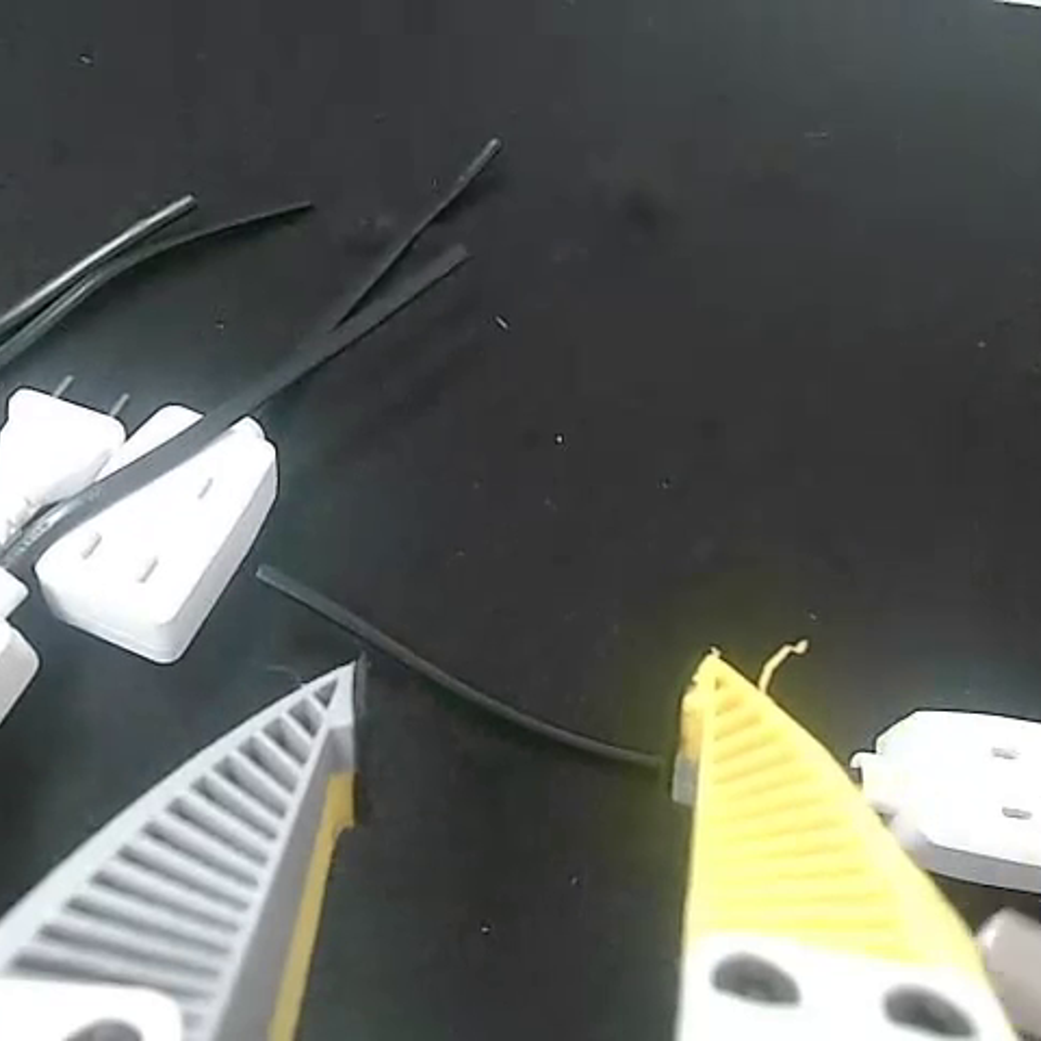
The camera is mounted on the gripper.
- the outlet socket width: 0.03 m
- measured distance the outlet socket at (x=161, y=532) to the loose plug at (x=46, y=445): 0.03 m
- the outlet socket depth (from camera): 0.19 m
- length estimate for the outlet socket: 0.05 m
